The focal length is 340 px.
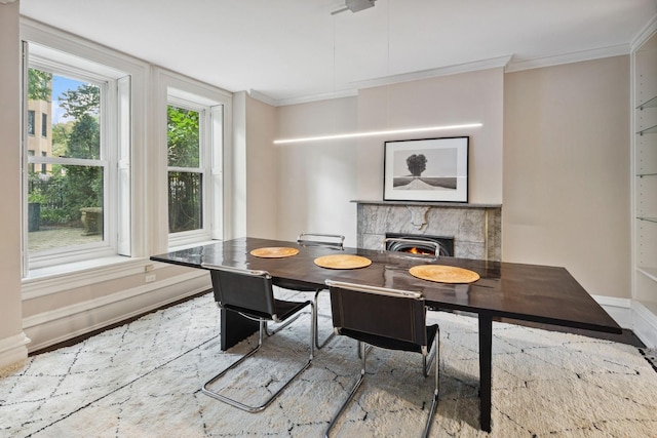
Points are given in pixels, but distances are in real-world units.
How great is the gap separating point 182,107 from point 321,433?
3901mm

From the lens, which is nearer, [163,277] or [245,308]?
[245,308]

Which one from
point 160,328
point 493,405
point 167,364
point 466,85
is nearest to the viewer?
point 493,405

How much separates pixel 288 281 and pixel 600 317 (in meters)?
1.48

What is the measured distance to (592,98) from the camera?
10.4 ft

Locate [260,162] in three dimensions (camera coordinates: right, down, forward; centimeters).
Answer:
(-94, -78, 468)

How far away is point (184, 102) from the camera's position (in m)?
4.14

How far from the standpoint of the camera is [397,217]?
3883 millimetres

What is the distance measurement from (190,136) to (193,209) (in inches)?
36.2

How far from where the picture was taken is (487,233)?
3.44 metres

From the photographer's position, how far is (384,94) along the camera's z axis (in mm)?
3955

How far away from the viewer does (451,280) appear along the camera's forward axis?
1.88m

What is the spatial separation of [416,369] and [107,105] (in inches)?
143

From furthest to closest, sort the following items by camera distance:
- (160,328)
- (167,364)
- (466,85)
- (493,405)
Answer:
1. (466,85)
2. (160,328)
3. (167,364)
4. (493,405)

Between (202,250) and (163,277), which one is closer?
(202,250)

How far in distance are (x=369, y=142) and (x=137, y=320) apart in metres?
3.07

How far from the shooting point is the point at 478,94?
11.4 ft

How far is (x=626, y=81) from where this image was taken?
307cm

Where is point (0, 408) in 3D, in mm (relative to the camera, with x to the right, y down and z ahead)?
(-1792, 1037, 1859)

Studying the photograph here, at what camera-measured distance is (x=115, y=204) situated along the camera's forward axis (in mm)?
3414

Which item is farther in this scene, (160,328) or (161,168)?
(161,168)

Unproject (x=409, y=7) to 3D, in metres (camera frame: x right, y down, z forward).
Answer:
(0.58, -1.51, 2.43)

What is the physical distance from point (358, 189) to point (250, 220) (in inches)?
59.4
